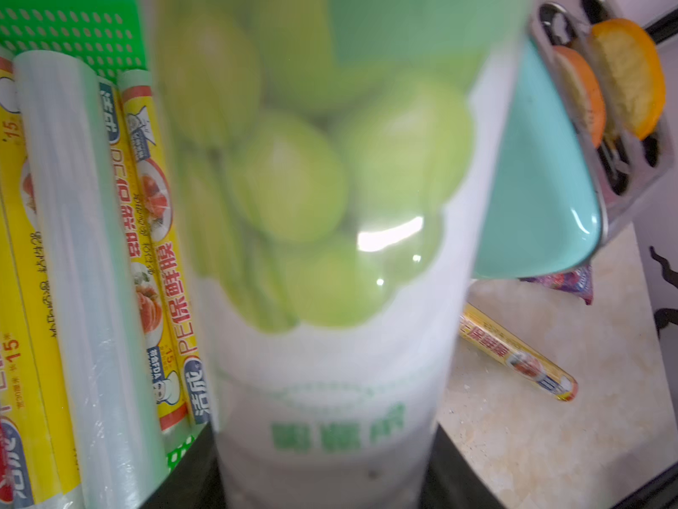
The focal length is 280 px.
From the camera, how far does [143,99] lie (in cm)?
23.1

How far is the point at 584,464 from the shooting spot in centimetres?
48.3

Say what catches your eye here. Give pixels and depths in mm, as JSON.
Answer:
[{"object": "basket", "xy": [39, 30], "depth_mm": 186}]

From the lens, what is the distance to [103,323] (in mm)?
173

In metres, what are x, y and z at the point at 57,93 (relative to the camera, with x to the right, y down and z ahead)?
(-0.191, -0.102, 0.174)

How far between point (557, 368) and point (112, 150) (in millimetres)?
576

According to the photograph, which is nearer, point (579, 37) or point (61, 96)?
point (61, 96)

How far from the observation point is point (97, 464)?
0.564 feet

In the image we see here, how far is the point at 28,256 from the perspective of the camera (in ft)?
0.560

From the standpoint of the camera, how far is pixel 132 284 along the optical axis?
0.650 feet

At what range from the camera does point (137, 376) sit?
0.187m

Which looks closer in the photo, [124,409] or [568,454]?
[124,409]

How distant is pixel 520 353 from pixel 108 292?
453mm

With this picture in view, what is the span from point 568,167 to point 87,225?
1.131 ft

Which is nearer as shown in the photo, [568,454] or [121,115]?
[121,115]

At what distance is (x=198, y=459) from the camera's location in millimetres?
69

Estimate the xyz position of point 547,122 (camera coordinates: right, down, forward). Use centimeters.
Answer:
(15.4, -9.2, 22.2)

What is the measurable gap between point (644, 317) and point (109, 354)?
2.747 ft
